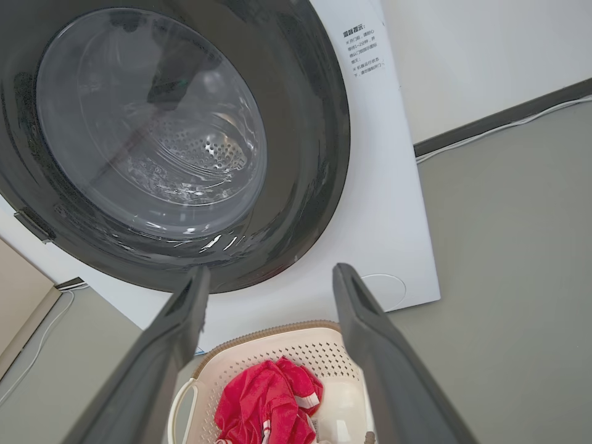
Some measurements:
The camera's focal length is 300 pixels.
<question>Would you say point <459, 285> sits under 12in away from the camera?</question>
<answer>No</answer>
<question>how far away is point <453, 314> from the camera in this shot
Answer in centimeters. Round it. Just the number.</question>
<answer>60</answer>
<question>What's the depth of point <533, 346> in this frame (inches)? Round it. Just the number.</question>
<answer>20</answer>
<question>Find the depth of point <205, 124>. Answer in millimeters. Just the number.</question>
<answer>437</answer>
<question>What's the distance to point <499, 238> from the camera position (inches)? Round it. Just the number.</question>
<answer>28</answer>
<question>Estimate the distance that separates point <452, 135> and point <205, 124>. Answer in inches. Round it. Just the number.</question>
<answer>37</answer>
